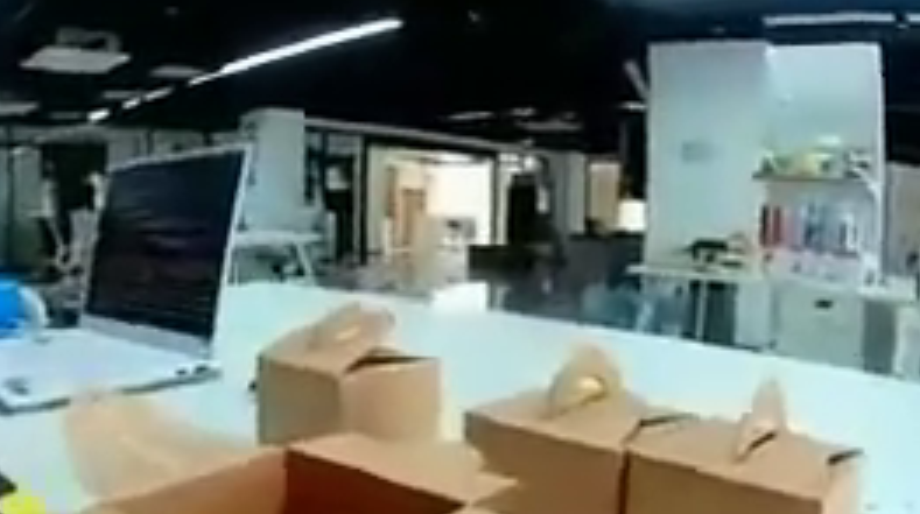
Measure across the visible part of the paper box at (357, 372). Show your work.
True size ≈ 12.9 cm
Opposite edges: (255, 375), (437, 371)
Apparent size = √((437 − 255)² + (375 − 371)²) = 182 px
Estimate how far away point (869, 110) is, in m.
3.20
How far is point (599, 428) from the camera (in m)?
0.35
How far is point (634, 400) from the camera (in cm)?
38.6
